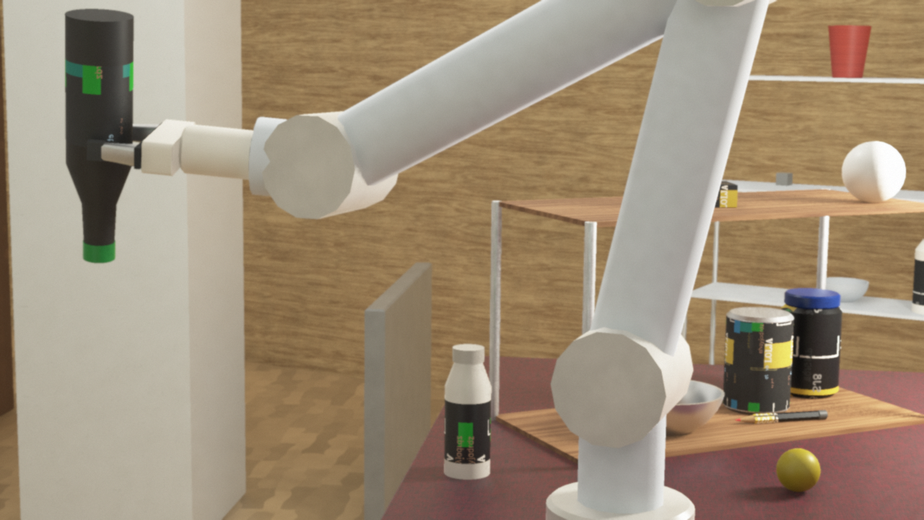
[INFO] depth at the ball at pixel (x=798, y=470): 4.3ft
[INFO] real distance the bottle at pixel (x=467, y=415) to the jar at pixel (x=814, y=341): 1.7ft
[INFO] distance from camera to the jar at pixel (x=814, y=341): 5.4ft
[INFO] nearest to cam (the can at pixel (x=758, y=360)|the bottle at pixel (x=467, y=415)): the bottle
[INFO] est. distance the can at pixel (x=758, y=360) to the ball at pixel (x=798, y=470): 0.9ft
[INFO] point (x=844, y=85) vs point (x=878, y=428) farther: point (x=844, y=85)
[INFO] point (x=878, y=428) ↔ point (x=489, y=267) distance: 9.3ft
